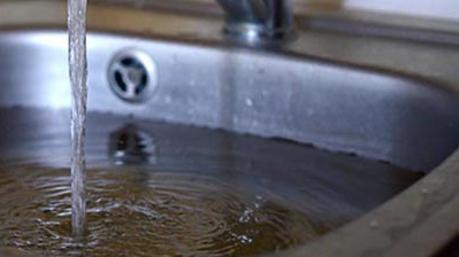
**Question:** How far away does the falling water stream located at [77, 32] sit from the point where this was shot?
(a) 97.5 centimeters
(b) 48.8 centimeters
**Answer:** a

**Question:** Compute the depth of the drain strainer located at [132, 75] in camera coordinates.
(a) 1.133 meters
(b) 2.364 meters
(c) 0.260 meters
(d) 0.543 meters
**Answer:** a

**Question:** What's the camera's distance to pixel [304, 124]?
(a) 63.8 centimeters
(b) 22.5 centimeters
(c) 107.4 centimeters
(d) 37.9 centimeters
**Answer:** c

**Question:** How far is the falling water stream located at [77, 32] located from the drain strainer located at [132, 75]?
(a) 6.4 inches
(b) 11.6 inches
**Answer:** a

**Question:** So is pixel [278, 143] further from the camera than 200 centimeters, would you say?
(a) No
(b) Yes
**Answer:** a

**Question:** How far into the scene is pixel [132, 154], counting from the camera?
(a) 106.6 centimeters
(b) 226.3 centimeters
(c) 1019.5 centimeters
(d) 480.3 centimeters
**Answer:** a

